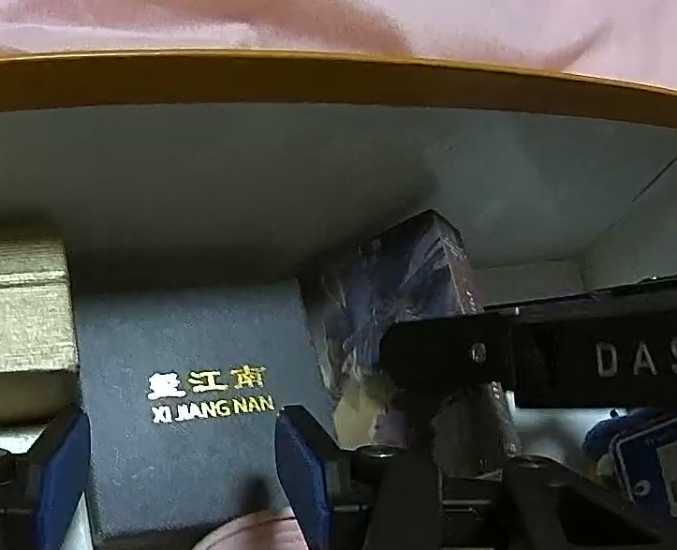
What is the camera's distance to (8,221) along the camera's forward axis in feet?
0.557

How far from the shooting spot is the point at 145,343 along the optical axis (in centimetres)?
19.1

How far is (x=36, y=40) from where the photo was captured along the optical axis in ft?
0.839

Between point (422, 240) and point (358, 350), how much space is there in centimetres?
4.0

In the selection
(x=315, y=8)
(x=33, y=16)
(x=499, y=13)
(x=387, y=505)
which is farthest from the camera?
(x=499, y=13)

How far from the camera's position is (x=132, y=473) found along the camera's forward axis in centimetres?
17.2

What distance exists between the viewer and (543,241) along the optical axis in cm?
28.9

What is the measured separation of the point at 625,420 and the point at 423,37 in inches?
7.61

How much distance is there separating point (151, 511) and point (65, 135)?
97 millimetres

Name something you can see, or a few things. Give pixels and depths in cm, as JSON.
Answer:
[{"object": "black box", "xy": [194, 391], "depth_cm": 19.0}, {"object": "orange-rimmed cardboard box", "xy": [240, 66], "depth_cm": 15.1}]

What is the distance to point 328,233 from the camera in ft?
0.753

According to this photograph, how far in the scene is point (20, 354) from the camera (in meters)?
0.153

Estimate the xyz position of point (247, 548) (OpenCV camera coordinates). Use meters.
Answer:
(-0.020, 0.067, 0.161)

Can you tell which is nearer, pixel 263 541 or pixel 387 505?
pixel 387 505

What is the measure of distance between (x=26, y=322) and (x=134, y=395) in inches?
1.51

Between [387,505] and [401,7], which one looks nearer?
[387,505]

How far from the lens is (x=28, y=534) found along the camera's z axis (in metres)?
0.093

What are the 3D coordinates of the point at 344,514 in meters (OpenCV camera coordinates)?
(0.002, 0.037, 0.105)
